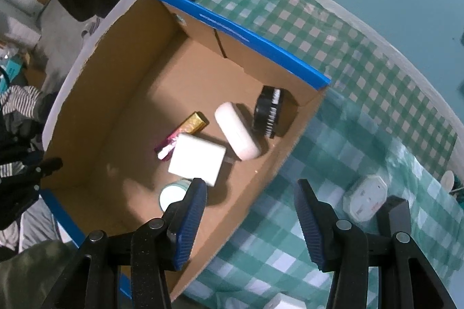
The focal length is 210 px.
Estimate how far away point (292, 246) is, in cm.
26.1
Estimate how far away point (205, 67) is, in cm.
28.2
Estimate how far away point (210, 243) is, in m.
0.22
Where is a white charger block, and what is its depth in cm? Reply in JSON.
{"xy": [196, 157], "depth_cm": 23.8}
